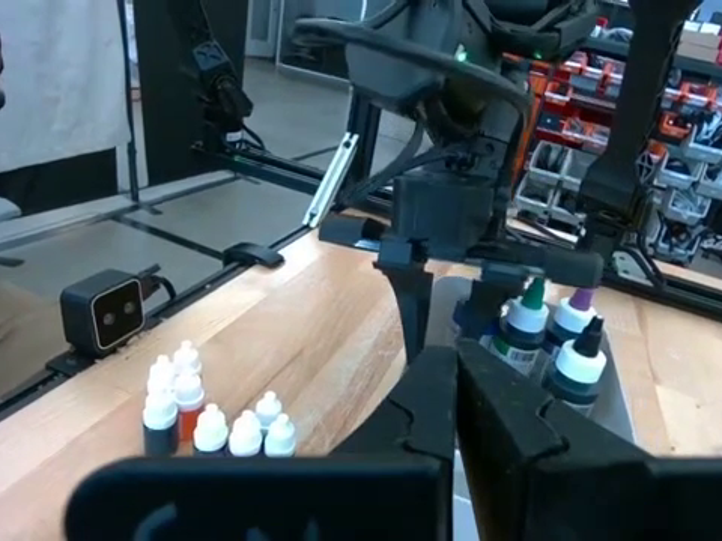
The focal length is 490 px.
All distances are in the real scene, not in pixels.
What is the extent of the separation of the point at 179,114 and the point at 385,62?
2821 millimetres

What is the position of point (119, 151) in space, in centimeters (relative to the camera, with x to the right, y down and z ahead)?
(-118.4, -59.1, 250.3)

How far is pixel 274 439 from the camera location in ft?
0.905

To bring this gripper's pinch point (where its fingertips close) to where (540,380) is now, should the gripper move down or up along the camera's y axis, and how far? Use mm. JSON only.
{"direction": "down", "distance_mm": 62}

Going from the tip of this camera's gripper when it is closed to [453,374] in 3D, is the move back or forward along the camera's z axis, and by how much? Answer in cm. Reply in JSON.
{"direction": "back", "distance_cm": 2.4}

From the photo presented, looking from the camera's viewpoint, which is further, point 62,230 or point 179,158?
point 179,158

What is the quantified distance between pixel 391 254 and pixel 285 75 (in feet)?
18.661

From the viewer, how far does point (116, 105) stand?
93.71 inches

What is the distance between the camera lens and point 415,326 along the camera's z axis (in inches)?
12.59

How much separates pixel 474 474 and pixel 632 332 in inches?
20.98

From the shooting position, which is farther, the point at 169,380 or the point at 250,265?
the point at 250,265

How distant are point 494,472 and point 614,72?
7.694 feet

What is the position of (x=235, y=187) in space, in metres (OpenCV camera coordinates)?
(-0.780, -0.525, 3.138)

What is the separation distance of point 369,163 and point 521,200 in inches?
67.95

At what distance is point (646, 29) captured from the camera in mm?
466

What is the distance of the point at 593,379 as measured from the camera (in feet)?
0.928

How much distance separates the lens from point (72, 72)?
7.027ft

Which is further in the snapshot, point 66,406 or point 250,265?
point 250,265

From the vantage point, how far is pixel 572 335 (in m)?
0.335

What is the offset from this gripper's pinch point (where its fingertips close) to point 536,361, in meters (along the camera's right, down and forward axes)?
(0.106, 0.047, 0.230)

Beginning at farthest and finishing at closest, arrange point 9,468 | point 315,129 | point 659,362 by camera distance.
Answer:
point 315,129, point 659,362, point 9,468

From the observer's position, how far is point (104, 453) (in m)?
0.296

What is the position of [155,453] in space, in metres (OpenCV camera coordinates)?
(-0.119, 0.107, 0.294)

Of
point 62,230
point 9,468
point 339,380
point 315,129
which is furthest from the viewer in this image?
point 315,129

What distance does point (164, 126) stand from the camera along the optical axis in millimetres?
2702

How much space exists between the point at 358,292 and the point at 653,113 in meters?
0.387

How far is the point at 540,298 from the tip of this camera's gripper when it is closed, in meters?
0.241
